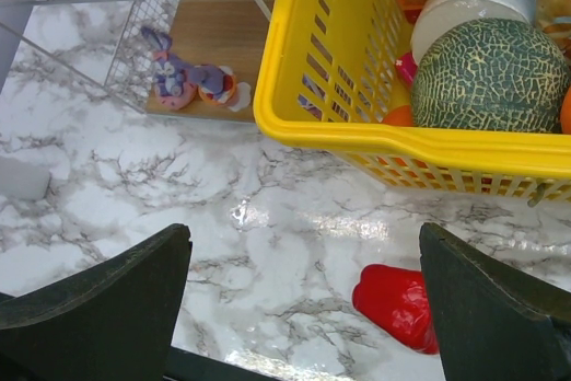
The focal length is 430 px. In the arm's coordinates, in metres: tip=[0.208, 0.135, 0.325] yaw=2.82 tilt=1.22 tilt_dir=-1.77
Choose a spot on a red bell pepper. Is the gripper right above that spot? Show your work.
Red bell pepper: at (388, 295)
Where the gripper would land: (404, 286)
Gap right in the image ~ -0.015 m
Gap up in the image ~ -0.006 m
Image right, in the arm's axes = (cos(yaw), sin(yaw)) = (cos(2.82), sin(2.82)) = (-0.949, 0.316)
Image up, in the arm's axes = (-sin(yaw), cos(yaw)) = (-0.316, -0.949)
Move = gap right * image right + gap up * image up = -0.015 * (-0.949, 0.316) + (-0.006) * (-0.316, -0.949) = (0.016, 0.001) m
Goal = tip + move = (0.208, 0.135) + (0.016, 0.001) = (0.224, 0.136) m
Length of the move = sqrt(0.016**2 + 0.001**2) = 0.016 m
Lined up (within 0.02 m)? 0.016 < 0.02, so yes
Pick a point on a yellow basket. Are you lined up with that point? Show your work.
Yellow basket: at (340, 32)
Where the gripper would land: (404, 286)
Gap right in the image ~ -0.021 m
Gap up in the image ~ 0.188 m
Image right, in the arm's axes = (cos(yaw), sin(yaw)) = (cos(2.82), sin(2.82)) = (-0.949, 0.316)
Image up, in the arm's axes = (-sin(yaw), cos(yaw)) = (-0.316, -0.949)
Move = gap right * image right + gap up * image up = -0.021 * (-0.949, 0.316) + 0.188 * (-0.316, -0.949) = (-0.039, -0.185) m
Goal = tip + move = (0.208, 0.135) + (-0.039, -0.185) = (0.169, -0.050) m
Length of the move = sqrt((-0.039)**2 + (-0.185)**2) = 0.189 m
Lined up (within 0.02 m)? 0.189 >= 0.02, so no
